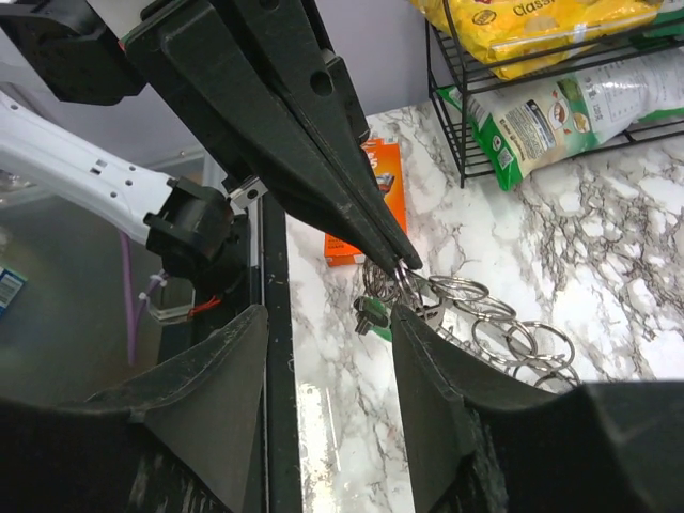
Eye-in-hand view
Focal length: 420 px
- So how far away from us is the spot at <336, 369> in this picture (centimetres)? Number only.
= 44.5
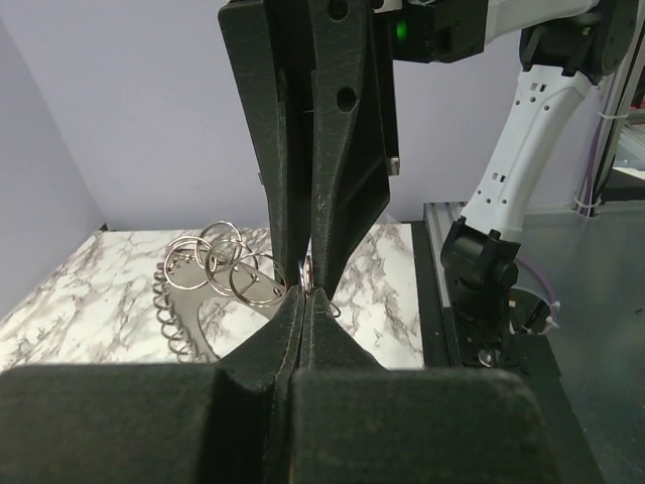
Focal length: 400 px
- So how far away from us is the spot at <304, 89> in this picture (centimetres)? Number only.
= 17.4
